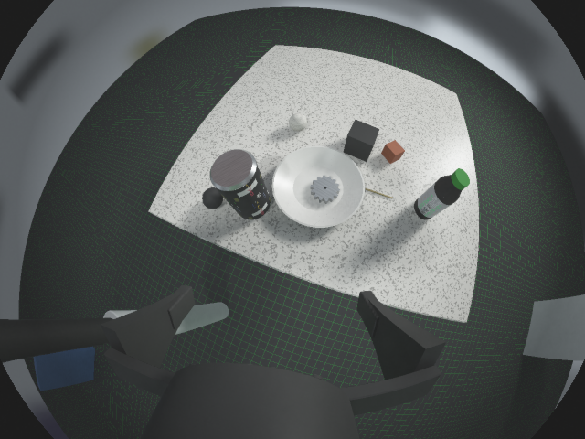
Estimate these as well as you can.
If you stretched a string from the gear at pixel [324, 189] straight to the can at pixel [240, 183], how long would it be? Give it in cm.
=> around 16.1 cm
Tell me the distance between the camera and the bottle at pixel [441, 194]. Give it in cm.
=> around 25.1 cm
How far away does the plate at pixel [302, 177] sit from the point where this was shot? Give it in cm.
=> around 36.9 cm
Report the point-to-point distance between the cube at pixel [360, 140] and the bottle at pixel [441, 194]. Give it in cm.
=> around 17.1 cm
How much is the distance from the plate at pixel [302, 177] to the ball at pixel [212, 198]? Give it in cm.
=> around 16.7 cm
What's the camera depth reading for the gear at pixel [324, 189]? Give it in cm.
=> around 34.6 cm
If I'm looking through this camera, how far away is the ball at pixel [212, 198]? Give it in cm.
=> around 33.2 cm
